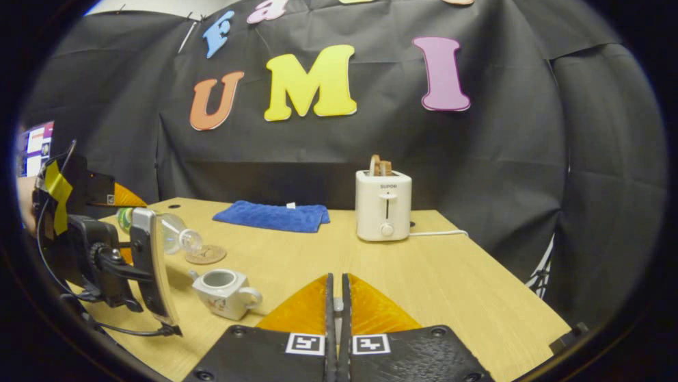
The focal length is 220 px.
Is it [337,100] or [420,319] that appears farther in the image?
[337,100]

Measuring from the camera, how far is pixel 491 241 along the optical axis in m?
0.577

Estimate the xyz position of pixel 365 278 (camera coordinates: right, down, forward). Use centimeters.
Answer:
(4.4, 16.9, 34.2)

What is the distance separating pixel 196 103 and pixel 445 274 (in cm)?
121.6

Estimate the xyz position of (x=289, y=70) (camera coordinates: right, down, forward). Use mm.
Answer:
(-193, -521, 703)

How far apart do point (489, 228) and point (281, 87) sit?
36.86 inches

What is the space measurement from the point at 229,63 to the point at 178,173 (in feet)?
2.229

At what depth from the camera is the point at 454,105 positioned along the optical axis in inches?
21.28

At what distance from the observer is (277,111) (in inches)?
29.24

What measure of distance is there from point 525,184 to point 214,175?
1.193 m

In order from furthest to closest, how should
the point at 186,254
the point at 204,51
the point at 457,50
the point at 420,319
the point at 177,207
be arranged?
the point at 204,51, the point at 177,207, the point at 457,50, the point at 186,254, the point at 420,319

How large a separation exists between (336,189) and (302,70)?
1.711 feet

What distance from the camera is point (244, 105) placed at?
0.770 m

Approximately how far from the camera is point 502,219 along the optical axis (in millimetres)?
556

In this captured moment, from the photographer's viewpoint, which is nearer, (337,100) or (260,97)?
(337,100)

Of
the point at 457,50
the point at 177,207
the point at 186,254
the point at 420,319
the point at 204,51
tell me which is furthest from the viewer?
the point at 204,51

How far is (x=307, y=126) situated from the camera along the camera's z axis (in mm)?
722

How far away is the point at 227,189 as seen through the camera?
83.4 centimetres

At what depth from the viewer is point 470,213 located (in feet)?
2.053

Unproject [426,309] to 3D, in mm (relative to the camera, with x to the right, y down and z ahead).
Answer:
(118, 183, 236)

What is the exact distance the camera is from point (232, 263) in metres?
0.368

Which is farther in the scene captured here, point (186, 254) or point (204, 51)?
point (204, 51)

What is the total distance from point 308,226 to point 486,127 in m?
0.644
